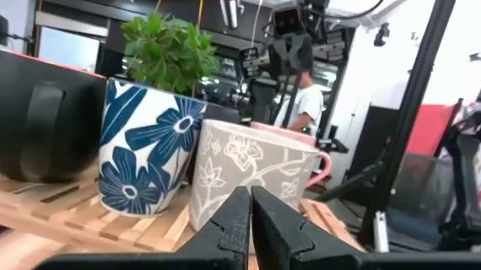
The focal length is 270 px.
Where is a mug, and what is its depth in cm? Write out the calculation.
Position in the image: (151, 122)
Edge pixels: (101, 141), (187, 164)
Apparent size = √((187 − 101)² + (164 − 141)²) = 89 px
Physical size ≈ 7.5 cm
Distance = focal length × physical size ÷ apparent size = 270 × 7.5 ÷ 89 = 22.8 cm
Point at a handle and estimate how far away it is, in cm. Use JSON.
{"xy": [48, 94], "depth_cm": 20.8}
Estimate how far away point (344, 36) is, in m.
0.451
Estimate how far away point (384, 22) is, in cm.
471.0
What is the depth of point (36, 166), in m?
0.222
